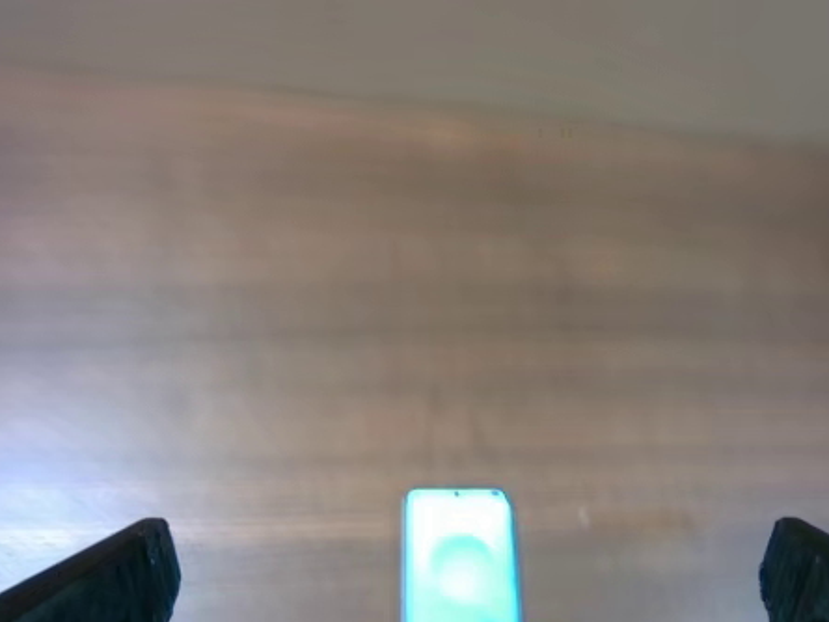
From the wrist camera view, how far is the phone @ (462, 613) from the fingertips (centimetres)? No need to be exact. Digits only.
31
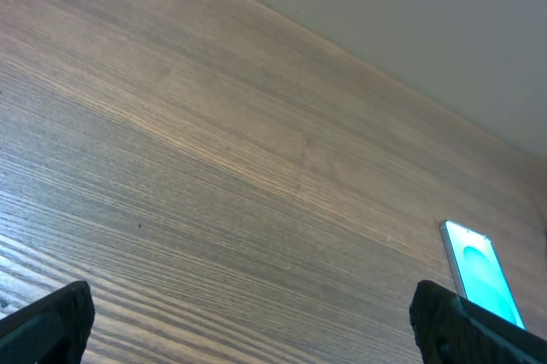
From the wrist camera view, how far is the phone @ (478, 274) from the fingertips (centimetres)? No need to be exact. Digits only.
34
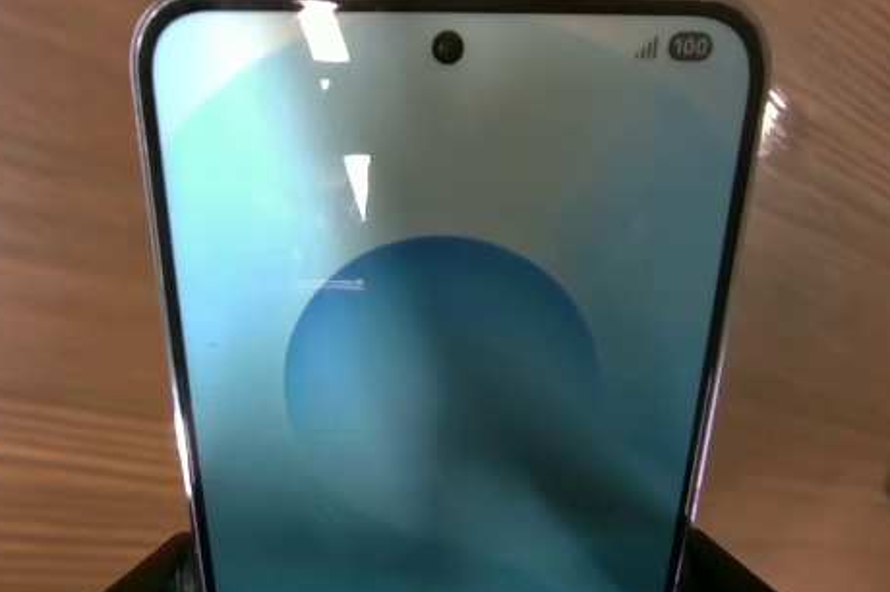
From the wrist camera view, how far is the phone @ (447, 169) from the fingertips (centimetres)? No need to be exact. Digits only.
6
